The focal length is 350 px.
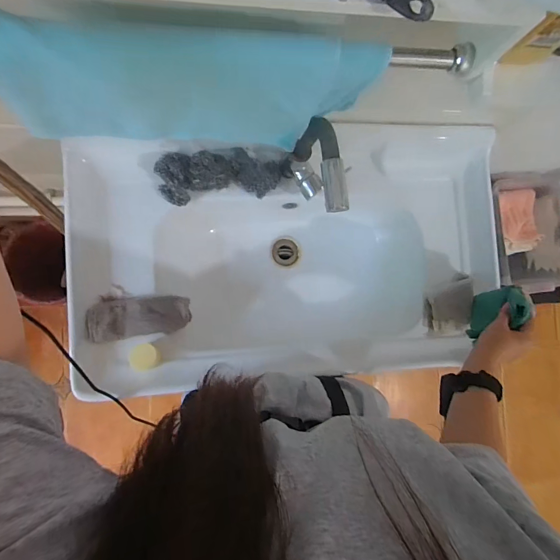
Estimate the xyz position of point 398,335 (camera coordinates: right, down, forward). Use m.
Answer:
(0.245, 0.114, 0.720)

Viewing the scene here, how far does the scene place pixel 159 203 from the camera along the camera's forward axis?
0.64 meters

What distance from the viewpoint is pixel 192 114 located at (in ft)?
1.36

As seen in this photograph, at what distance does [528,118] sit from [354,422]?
116.0cm

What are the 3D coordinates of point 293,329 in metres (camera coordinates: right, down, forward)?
(0.025, 0.095, 0.671)

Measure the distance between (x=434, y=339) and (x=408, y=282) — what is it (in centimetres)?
12.5

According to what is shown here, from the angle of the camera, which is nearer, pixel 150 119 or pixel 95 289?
pixel 150 119

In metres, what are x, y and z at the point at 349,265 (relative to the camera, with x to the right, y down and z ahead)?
(0.153, -0.031, 0.768)

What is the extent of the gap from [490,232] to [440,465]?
538 mm

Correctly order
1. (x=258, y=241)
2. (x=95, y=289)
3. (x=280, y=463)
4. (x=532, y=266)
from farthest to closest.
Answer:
(x=532, y=266)
(x=258, y=241)
(x=95, y=289)
(x=280, y=463)

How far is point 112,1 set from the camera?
13.83 inches

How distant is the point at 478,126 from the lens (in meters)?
0.68

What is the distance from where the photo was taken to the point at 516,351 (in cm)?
55.4

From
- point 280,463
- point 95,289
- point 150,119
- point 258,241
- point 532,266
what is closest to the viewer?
point 280,463

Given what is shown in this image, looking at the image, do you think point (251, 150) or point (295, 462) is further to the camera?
point (251, 150)

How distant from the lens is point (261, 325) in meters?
0.68

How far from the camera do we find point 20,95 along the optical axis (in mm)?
347

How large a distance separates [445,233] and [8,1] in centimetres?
75.4

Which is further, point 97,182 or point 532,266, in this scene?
point 532,266

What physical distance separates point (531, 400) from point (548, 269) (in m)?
0.70

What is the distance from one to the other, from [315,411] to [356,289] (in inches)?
13.97

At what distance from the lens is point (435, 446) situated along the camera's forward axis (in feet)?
1.06

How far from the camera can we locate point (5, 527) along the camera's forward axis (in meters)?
0.18
